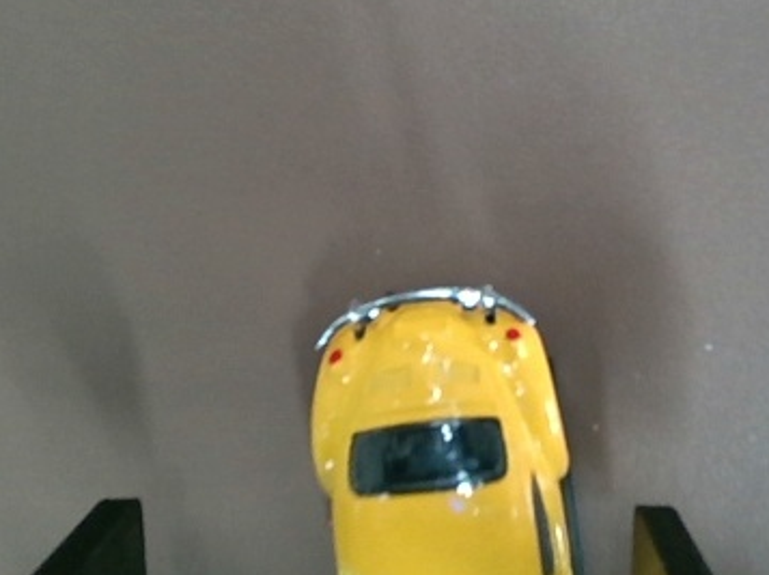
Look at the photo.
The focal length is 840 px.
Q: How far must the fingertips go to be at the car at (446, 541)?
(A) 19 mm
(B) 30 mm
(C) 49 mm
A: (B) 30 mm
